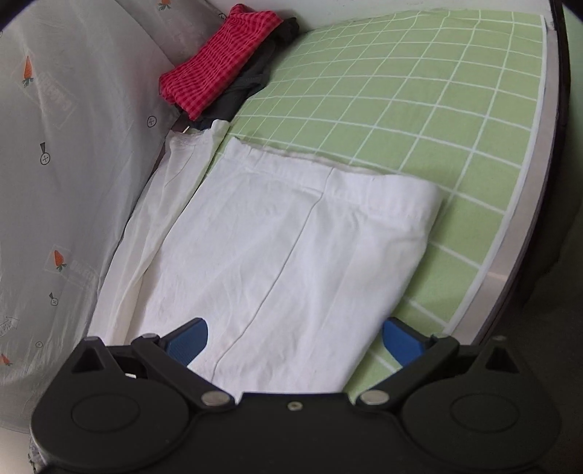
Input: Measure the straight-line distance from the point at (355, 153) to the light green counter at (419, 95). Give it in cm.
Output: Around 8.4 cm, point to point.
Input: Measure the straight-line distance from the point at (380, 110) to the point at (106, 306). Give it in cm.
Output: Around 63.6 cm, point to point.
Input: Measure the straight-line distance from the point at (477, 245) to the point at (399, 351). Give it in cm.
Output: Around 7.8 cm, point to point.
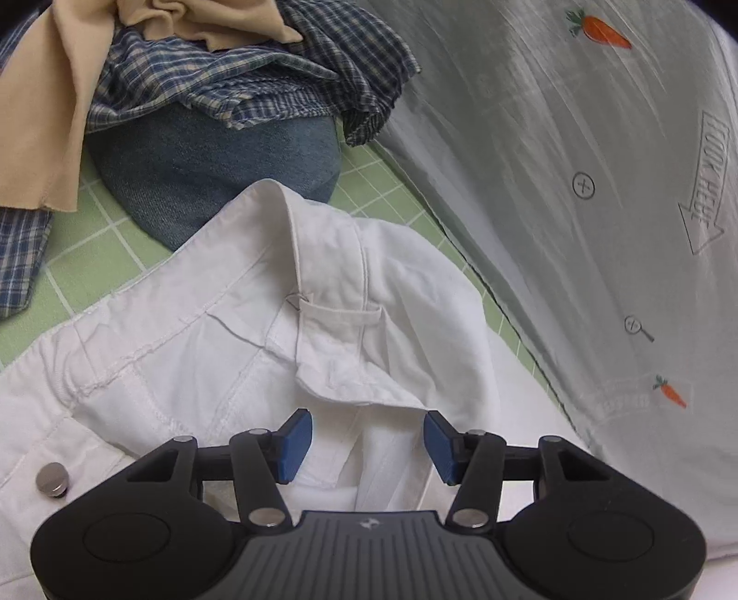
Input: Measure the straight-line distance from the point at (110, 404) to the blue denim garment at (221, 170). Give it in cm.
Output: Around 13.2 cm, point to point.
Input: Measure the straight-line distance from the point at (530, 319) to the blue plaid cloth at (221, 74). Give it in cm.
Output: Around 40.3 cm, point to point.
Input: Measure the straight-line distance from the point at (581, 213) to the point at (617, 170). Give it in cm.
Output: Around 6.9 cm, point to point.
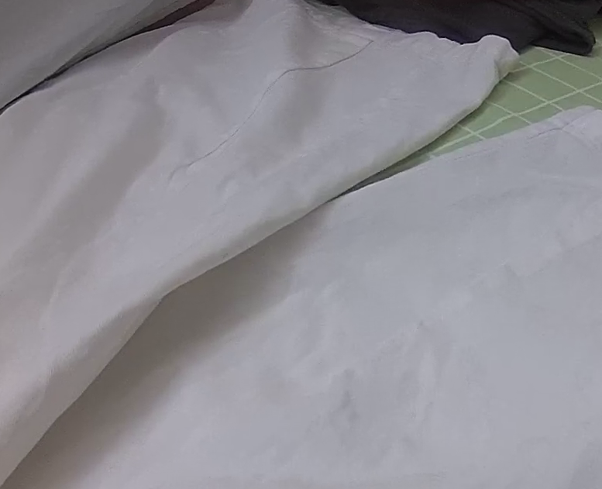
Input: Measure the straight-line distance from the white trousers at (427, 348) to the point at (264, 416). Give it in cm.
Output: Around 6.8 cm, point to point.
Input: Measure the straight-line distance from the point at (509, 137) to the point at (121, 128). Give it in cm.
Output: Around 23.3 cm, point to point.
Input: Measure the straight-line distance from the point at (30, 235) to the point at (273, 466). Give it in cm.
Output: Around 18.9 cm, point to point.
